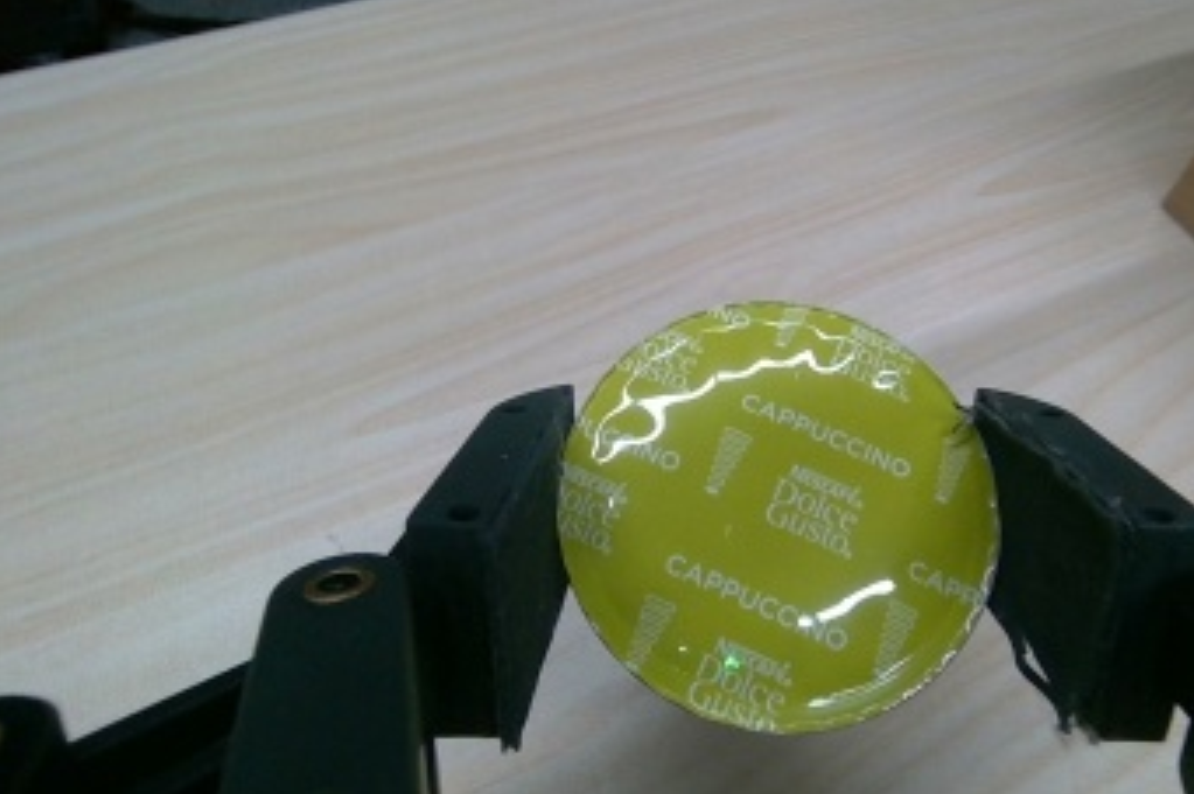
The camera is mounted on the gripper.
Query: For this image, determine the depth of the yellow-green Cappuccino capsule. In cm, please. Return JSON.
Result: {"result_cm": 8}
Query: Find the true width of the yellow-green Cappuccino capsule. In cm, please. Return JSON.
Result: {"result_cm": 5}
